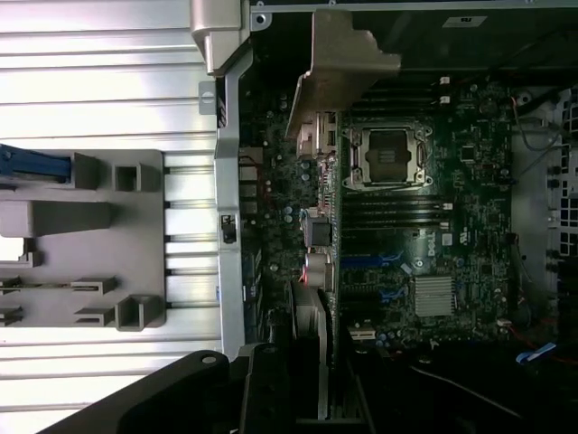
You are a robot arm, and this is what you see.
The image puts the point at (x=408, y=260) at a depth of 40.2 centimetres.
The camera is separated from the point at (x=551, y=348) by 31.9 centimetres.
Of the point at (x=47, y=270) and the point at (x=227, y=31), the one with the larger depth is the point at (x=47, y=270).
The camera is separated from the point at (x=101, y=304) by 41.4 centimetres.
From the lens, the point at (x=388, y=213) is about 39.7 centimetres away.
